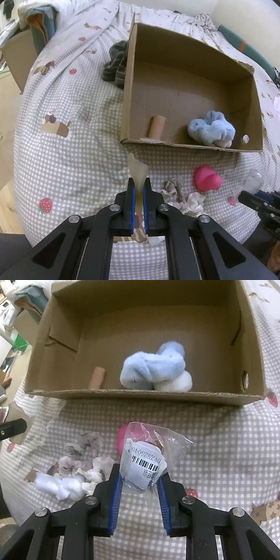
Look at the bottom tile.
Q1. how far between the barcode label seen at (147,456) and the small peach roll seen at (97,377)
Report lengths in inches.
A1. 7.9

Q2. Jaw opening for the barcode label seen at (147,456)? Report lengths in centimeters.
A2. 2.8

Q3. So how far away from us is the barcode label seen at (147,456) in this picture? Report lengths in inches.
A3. 3.9

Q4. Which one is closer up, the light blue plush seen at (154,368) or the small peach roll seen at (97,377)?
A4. light blue plush

